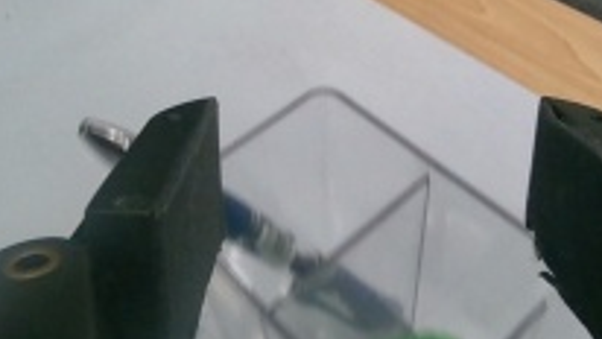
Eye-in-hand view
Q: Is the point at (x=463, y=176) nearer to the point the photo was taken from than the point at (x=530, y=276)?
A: Nope
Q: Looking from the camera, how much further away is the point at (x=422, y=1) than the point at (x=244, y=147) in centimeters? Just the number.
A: 22.3
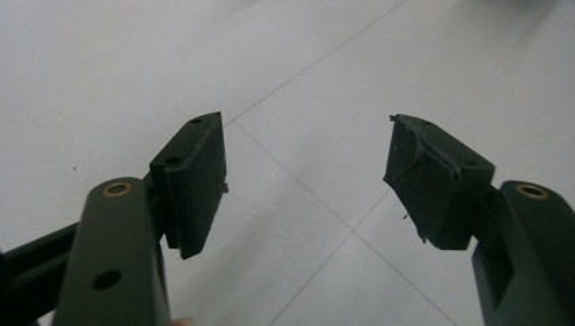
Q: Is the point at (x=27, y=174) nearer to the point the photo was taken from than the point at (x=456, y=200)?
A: Nope
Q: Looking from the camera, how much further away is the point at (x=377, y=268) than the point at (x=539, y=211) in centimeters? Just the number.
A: 7.7
